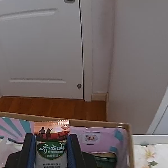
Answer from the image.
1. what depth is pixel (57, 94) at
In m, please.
~1.423 meters
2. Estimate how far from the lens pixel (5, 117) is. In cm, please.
~27.0 centimeters
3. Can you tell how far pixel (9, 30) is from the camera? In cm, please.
~104.3 centimeters
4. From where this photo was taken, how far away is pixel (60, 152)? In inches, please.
~4.4 inches
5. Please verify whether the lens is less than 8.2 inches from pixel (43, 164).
yes
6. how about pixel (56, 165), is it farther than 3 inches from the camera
yes
